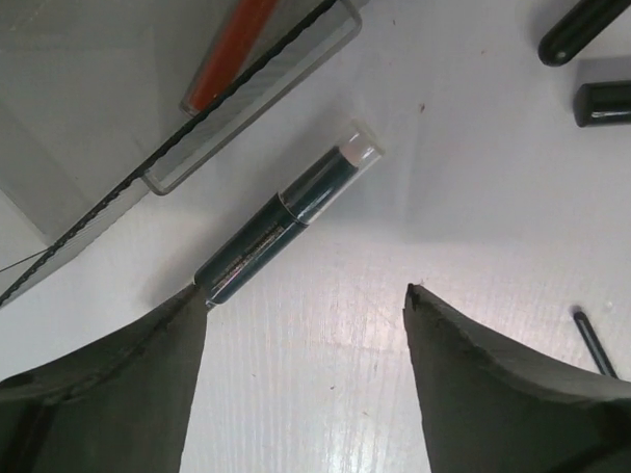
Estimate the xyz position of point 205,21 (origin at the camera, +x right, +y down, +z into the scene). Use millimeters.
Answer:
(-37, -73, 151)

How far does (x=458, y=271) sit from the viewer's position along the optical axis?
0.171m

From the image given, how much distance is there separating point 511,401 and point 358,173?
9.7 cm

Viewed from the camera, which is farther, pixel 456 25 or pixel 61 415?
pixel 456 25

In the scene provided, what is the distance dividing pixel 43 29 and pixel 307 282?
135 millimetres

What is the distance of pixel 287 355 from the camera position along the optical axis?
0.636ft

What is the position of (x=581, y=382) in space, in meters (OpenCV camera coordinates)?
(0.042, 0.023, 0.071)

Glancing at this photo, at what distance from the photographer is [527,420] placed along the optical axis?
66 millimetres

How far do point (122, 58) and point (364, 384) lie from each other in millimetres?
161

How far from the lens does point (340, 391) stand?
0.646 feet

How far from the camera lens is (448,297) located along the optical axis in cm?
17.5

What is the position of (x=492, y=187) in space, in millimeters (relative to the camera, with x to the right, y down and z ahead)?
(62, -17, 158)

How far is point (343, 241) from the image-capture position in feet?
0.566

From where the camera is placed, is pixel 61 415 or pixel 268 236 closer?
pixel 61 415

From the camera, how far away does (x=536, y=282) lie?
0.168m

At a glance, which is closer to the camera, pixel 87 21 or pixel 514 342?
pixel 514 342

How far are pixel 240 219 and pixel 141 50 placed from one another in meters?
0.070

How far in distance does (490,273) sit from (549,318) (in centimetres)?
3.0

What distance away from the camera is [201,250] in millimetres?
182

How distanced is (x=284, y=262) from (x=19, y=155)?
0.379 ft

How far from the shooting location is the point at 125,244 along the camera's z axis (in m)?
0.185

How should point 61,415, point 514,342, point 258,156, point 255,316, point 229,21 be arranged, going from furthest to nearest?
point 255,316, point 258,156, point 229,21, point 514,342, point 61,415

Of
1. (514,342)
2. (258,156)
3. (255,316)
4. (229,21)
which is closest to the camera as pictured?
(514,342)
